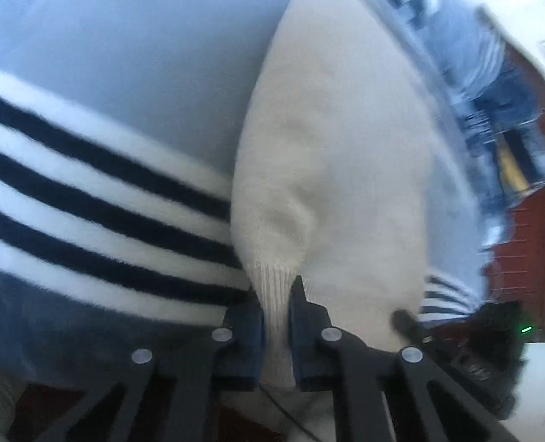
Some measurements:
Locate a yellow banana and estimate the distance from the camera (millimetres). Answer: There isn't a yellow banana in this view.
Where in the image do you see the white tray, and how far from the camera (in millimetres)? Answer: I can't answer that: there isn't a white tray in the photo.
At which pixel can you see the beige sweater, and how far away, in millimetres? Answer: x=335, y=151, 163mm
